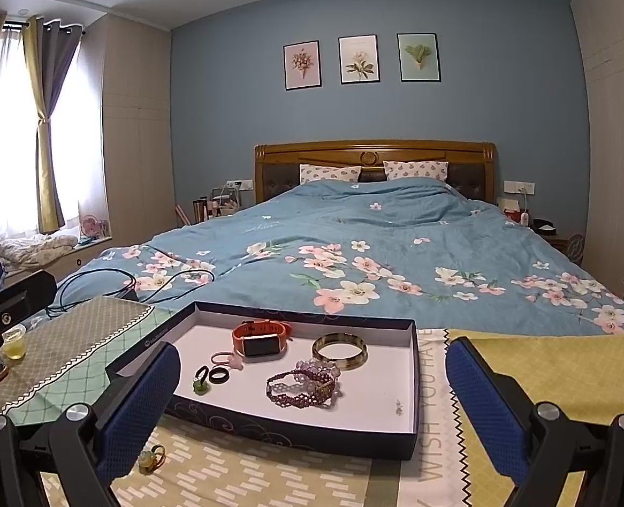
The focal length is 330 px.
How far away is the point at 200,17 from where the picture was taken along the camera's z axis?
7.827 ft

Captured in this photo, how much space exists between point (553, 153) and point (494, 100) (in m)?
0.599

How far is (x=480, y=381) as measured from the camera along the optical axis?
8.2 centimetres

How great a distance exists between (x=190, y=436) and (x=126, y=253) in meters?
1.056

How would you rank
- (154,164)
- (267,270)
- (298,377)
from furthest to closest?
(154,164) > (267,270) > (298,377)

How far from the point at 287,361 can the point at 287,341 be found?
44 millimetres

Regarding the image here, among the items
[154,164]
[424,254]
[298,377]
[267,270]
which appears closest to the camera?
[298,377]

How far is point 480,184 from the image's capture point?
2009mm

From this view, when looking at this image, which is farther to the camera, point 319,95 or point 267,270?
point 319,95

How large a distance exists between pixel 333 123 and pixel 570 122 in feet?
6.152

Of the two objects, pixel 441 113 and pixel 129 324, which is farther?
pixel 441 113

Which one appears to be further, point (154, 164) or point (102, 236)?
point (154, 164)

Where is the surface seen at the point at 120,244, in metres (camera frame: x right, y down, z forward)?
(-1.546, -0.069, 2.342)

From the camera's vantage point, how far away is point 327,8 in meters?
2.079

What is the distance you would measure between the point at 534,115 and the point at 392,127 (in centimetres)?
111.7

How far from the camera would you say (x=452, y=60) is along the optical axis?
1931 millimetres

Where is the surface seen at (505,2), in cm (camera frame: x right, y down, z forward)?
(148.6, -192.1, 163.3)

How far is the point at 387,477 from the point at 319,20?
2.783 m

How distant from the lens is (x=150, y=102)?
2451 mm

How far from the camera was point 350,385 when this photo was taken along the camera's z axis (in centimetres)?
30.5

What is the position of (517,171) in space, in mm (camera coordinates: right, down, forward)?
(1492, -598, 2003)

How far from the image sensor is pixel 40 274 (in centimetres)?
12.4

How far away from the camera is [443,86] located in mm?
2014
